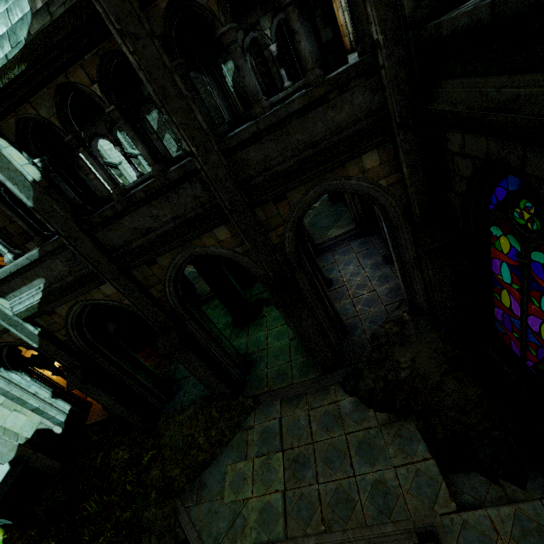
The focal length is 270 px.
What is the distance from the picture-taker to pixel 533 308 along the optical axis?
650 cm

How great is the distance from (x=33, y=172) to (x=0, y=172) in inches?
17.8

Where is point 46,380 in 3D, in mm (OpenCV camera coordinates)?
(-7629, 3664, 9195)

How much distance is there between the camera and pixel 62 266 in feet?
20.0

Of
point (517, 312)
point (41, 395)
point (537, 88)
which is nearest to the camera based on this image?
point (537, 88)

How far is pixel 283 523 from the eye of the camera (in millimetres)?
5512

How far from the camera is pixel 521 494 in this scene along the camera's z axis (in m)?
4.44

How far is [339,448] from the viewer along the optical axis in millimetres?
6141

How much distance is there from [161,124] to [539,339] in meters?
22.8

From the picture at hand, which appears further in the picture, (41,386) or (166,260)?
(41,386)

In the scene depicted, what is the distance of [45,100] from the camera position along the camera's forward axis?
14.7ft

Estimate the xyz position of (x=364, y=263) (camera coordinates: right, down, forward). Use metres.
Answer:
(3.49, -0.34, 10.30)

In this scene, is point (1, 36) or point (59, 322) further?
point (59, 322)

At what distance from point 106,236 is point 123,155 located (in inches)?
241

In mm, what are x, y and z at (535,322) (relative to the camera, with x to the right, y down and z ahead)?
(6057, 1161, 6242)

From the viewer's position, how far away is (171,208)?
17.7ft

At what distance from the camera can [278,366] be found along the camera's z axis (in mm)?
8414

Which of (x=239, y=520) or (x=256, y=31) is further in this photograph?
(x=256, y=31)

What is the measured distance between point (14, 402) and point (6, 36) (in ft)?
32.6

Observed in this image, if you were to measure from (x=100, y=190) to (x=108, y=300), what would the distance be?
6545 mm

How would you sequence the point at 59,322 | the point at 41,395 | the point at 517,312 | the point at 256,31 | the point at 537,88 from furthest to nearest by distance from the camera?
the point at 41,395
the point at 256,31
the point at 59,322
the point at 517,312
the point at 537,88

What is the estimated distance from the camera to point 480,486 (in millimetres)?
4730

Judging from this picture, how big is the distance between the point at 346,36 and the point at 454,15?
1790cm
